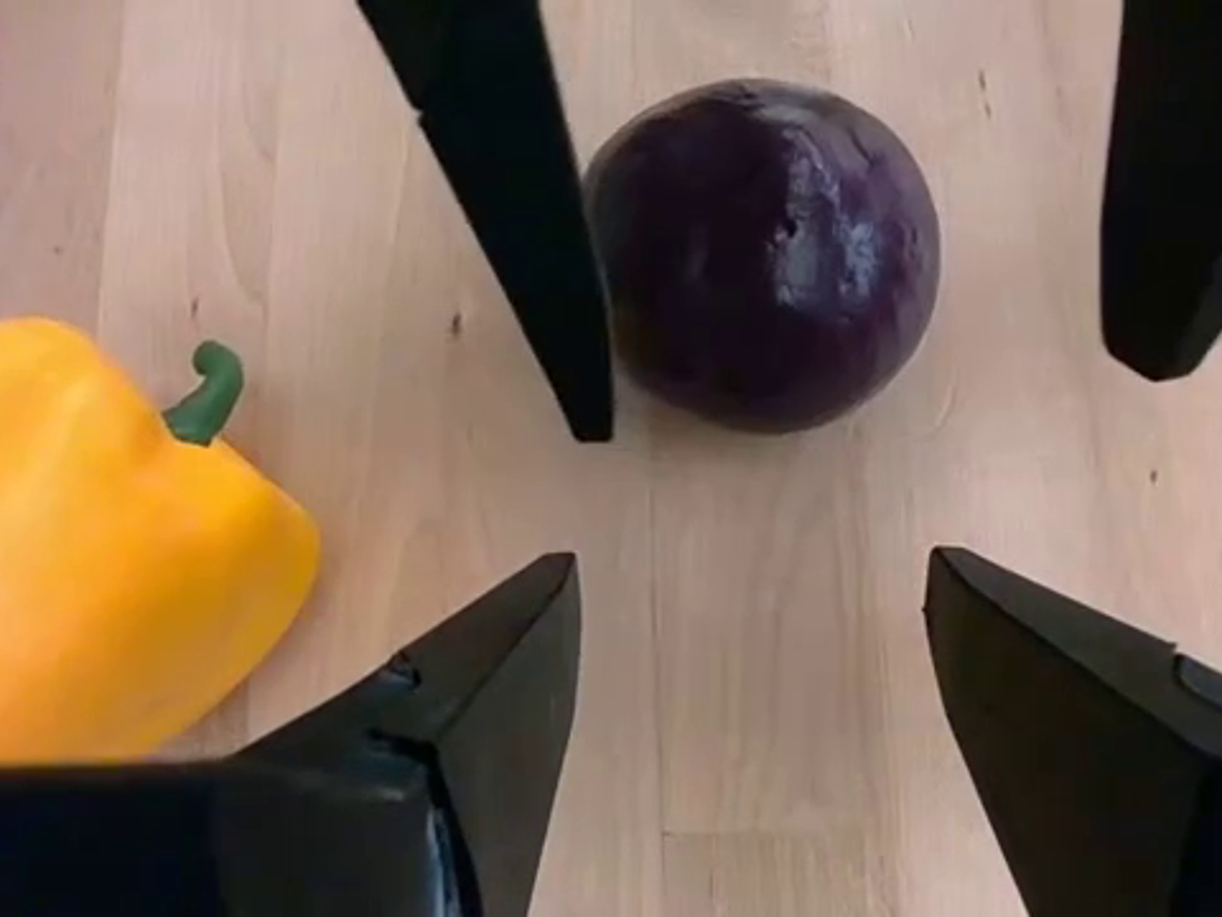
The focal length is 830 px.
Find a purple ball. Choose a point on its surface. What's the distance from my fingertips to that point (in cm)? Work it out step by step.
Where the fingertips would meet: pixel (744, 598), depth ≈ 10.9 cm
Purple ball: pixel (765, 245), depth ≈ 13.4 cm
Forward = object depth - fingertip depth = 13.4 - 10.9 = 2.5 cm
Right of the fingertips ≈ 0.6 cm
Down from the fingertips ≈ -5.3 cm
Distance = √(forward² + right² + down²) = √(2.5² + 0.6² + (-5.3)²) = 5.9 cm
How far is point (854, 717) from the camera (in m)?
0.168
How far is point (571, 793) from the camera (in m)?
0.172
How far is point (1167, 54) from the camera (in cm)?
10.0
